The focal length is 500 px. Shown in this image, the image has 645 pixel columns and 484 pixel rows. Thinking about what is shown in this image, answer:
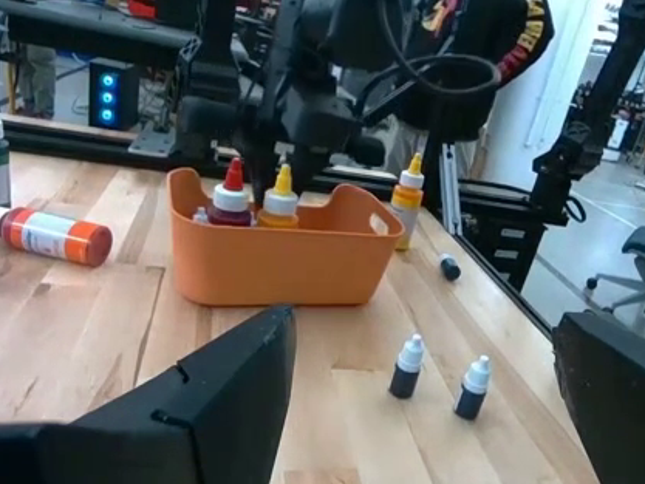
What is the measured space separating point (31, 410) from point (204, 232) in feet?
0.52

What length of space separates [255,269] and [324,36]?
19.5 cm

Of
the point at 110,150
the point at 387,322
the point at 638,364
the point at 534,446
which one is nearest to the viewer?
the point at 638,364

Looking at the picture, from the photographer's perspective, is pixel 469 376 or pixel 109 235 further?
pixel 109 235

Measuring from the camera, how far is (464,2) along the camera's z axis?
67.8cm

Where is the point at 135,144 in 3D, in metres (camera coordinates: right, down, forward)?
(-0.271, -0.143, 0.772)

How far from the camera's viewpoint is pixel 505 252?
106.3cm

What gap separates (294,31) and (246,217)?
6.33 inches

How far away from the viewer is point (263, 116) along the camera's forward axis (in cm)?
45.7

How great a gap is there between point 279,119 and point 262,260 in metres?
0.12

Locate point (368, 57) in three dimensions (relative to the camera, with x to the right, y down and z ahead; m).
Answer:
(0.036, -0.141, 0.381)

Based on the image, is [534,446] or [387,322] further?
[387,322]

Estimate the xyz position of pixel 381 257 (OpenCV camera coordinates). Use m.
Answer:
(0.055, 0.014, 0.459)

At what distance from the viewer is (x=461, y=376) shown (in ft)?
1.35

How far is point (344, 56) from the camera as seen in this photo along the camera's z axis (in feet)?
1.23

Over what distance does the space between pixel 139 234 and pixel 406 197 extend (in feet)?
1.02

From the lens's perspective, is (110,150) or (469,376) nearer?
(469,376)

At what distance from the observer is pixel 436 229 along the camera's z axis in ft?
2.34

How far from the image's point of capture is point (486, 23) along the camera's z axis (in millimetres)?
702

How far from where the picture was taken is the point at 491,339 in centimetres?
46.8

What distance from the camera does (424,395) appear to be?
15.18 inches

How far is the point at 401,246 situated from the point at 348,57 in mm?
296

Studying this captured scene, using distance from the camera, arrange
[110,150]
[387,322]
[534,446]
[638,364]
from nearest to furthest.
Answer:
1. [638,364]
2. [534,446]
3. [387,322]
4. [110,150]
